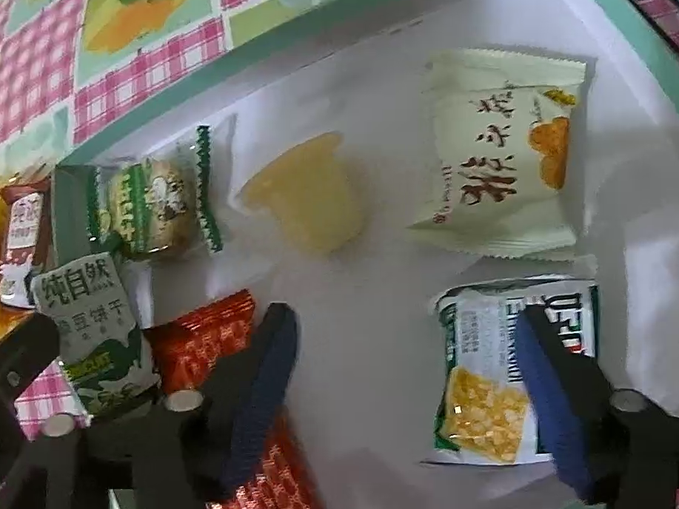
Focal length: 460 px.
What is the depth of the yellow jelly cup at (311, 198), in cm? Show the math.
Actual size ~ 4.2 cm
Opposite edges: (279, 154), (346, 245)
Size in the image = sqrt((346 - 279)**2 + (245 - 154)**2) = 113 px
Distance from the camera = focal length * actual size / size in the image = 460 * 4.2 / 113 = 17.1 cm
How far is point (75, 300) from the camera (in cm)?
14.9
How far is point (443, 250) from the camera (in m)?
0.180
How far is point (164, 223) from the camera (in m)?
0.180
